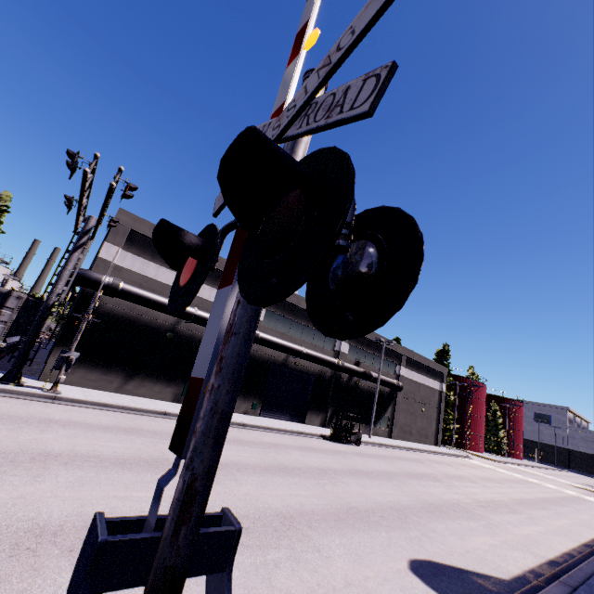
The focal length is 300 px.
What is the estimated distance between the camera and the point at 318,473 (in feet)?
40.7

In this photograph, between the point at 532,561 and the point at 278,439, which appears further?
the point at 278,439

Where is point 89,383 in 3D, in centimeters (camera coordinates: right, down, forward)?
(-1214, 508, 1738)

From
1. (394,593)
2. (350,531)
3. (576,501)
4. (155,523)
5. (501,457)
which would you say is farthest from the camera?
(501,457)

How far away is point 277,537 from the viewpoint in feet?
20.9

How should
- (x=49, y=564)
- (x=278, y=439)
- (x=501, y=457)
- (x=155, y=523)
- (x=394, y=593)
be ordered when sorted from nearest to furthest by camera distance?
(x=155, y=523)
(x=49, y=564)
(x=394, y=593)
(x=278, y=439)
(x=501, y=457)

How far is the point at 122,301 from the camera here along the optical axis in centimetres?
1880

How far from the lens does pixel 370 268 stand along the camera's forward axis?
1.46 m

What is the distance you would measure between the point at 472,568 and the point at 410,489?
6843 mm

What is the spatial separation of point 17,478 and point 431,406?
43.7m

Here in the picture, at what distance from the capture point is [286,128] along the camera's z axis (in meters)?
2.08

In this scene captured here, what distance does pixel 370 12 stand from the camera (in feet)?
5.45

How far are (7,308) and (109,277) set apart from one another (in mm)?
4799

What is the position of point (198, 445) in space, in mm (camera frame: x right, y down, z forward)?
(-514, 771, 1546)

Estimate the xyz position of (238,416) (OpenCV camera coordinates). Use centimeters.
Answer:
(-422, 868, 2161)

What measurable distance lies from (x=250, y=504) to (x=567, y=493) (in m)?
34.8

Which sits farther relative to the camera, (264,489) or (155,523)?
(264,489)

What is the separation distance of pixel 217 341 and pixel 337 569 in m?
6.39

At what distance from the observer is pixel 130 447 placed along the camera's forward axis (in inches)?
384

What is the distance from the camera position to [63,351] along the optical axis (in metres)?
14.0

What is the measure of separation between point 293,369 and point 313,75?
26.3 metres

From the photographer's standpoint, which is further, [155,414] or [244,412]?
[244,412]

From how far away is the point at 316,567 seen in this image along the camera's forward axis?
564 cm
